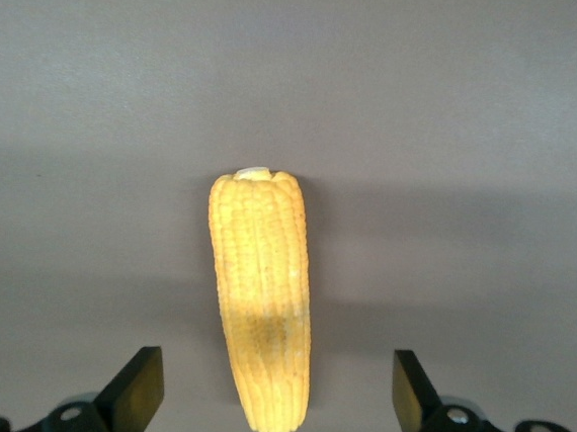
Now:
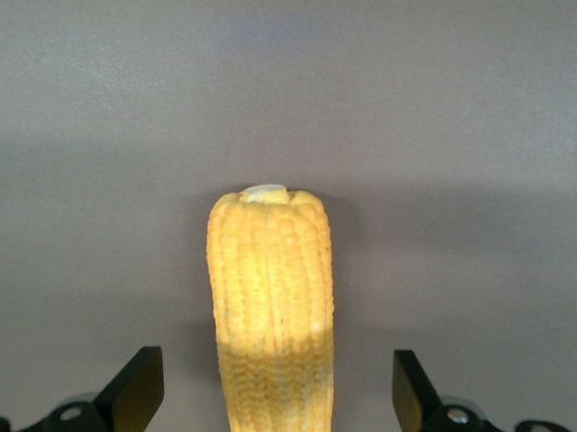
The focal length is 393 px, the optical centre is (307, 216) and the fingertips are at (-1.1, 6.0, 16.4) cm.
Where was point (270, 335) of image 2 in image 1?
[258, 279]
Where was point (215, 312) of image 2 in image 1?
[216, 266]
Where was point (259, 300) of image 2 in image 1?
[249, 253]
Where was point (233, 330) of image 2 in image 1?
[230, 277]
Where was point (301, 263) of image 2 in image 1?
[279, 224]
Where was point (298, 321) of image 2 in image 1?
[278, 269]
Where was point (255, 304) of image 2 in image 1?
[246, 255]
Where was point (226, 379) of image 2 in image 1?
[226, 319]
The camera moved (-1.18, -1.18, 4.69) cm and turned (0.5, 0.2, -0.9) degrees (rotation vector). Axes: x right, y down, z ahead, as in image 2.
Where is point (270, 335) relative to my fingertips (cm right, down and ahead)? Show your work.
Same point in image 1: (258, 279)
Lens distortion: small
Corrected for the turn = (258, 279) rotated by (-0.5, -0.2, 0.9) degrees = (256, 282)
Parallax in y = 282 - 335 = -53 px
Pixels from centre = 282 - 216 = 66 px
Depth = (focal length * move down - pixels from centre * move ahead) / parallax = (393 * (-1.18) - 66 * 4.69) / (-53) = (-463.74 - 309.54) / (-53) = -773.28 / (-53) = 14.6 cm
Right of the camera = (x - centre x) * depth / focal length = (270 - 307) * 14.6 / 393 = -1.4 cm
Down from the camera = (y - centre y) * depth / focal length = (335 - 216) * 14.6 / 393 = 4.4 cm
From the fingertips = (right, down, depth) - fingertips = (-1.4, 4.4, 14.6) - (-1.1, 6.0, 16.4) = (-0.3, -1.6, -1.8) cm
If I closed now, would that point be between the fingertips? maybe
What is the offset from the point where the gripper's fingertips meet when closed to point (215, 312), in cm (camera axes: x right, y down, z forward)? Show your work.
Same point in image 1: (216, 266)
Lens distortion: small
Corrected for the turn = (216, 266) rotated by (-0.5, -0.2, 0.9) degrees = (214, 268)
Parallax in y = 268 - 312 = -44 px
Pixels from centre = 268 - 216 = 52 px
Depth = (focal length * move down - pixels from centre * move ahead) / parallax = (393 * (-1.18) - 52 * 4.69) / (-44) = (-463.74 - 243.88) / (-44) = -707.62 / (-44) = 16.1 cm
Right of the camera = (x - centre x) * depth / focal length = (215 - 307) * 16.1 / 393 = -3.8 cm
Down from the camera = (y - centre y) * depth / focal length = (312 - 216) * 16.1 / 393 = 3.9 cm
From the fingertips = (right, down, depth) - fingertips = (-3.8, 3.9, 16.1) - (-1.1, 6.0, 16.4) = (-2.7, -2.1, -0.3) cm
If I closed now, would that point be between the fingertips? no
